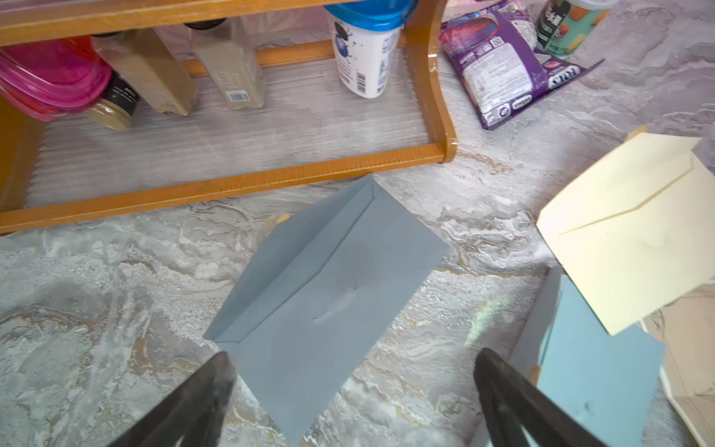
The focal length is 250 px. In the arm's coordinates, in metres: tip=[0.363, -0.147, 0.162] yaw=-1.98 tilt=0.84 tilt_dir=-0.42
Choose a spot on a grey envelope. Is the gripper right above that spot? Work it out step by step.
Grey envelope: at (341, 264)
Going straight down, the gripper lands at: (352, 338)
Error right in the picture ≈ -0.012 m
Error up in the picture ≈ 0.065 m
Picture right, in the arm's axes = (cos(yaw), sin(yaw)) = (cos(-1.98), sin(-1.98)) = (-0.398, -0.917)
Picture up, in the arm's axes = (-sin(yaw), cos(yaw)) = (0.917, -0.398)
Move = error right × picture right + error up × picture up = -0.012 × (-0.398, -0.917) + 0.065 × (0.917, -0.398) = (0.064, -0.015) m
New position = tip + move = (0.363, -0.147) + (0.064, -0.015) = (0.427, -0.162) m
Length of the move = √(0.064² + (-0.015)²) = 0.066 m
Lined up (within 0.02 m)? 0.066 ≥ 0.02, so no
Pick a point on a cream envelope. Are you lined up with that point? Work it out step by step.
Cream envelope: at (626, 227)
Going straight down, the gripper lands at: (352, 338)
Error right in the picture ≈ 0.293 m
Error up in the picture ≈ 0.101 m
Picture right, in the arm's axes = (cos(yaw), sin(yaw)) = (cos(-1.98), sin(-1.98)) = (-0.398, -0.917)
Picture up, in the arm's axes = (-sin(yaw), cos(yaw)) = (0.917, -0.398)
Move = error right × picture right + error up × picture up = 0.293 × (-0.398, -0.917) + 0.101 × (0.917, -0.398) = (-0.024, -0.309) m
New position = tip + move = (0.363, -0.147) + (-0.024, -0.309) = (0.339, -0.456) m
Length of the move = √((-0.024)² + (-0.309)²) = 0.310 m
Lined up (within 0.02 m)? 0.310 ≥ 0.02, so no
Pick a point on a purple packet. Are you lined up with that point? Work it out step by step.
Purple packet: at (507, 75)
Going straight down, the gripper lands at: (352, 338)
Error right in the picture ≈ 0.181 m
Error up in the picture ≈ 0.266 m
Picture right, in the arm's axes = (cos(yaw), sin(yaw)) = (cos(-1.98), sin(-1.98)) = (-0.398, -0.917)
Picture up, in the arm's axes = (-sin(yaw), cos(yaw)) = (0.917, -0.398)
Move = error right × picture right + error up × picture up = 0.181 × (-0.398, -0.917) + 0.266 × (0.917, -0.398) = (0.172, -0.272) m
New position = tip + move = (0.363, -0.147) + (0.172, -0.272) = (0.535, -0.419) m
Length of the move = √(0.172² + (-0.272)²) = 0.322 m
Lined up (within 0.02 m)? 0.322 ≥ 0.02, so no
